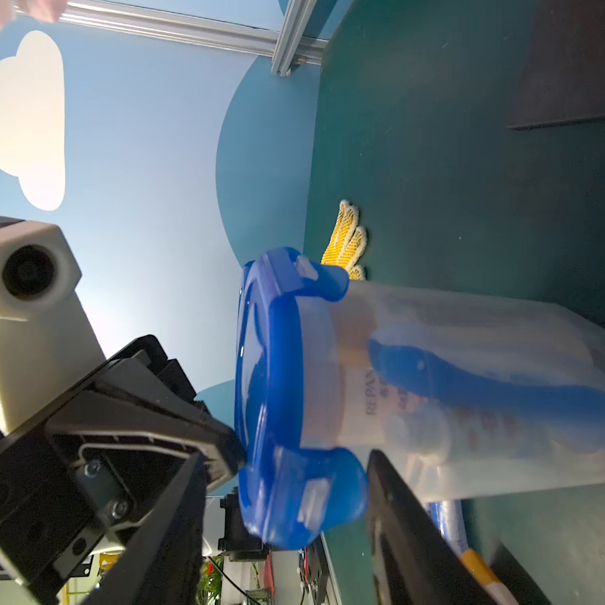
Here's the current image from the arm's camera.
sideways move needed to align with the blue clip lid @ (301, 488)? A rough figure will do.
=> 7 millimetres right.
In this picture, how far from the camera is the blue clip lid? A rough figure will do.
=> About 99 millimetres.
